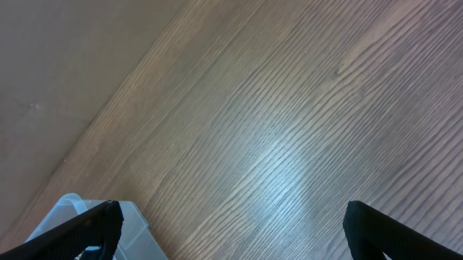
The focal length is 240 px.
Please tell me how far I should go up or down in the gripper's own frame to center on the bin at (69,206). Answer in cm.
Shift 19.9 cm down.
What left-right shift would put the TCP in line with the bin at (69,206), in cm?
Roughly 26.1 cm to the left.
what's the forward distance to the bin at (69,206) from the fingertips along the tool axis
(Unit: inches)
Around 8.5 in to go.
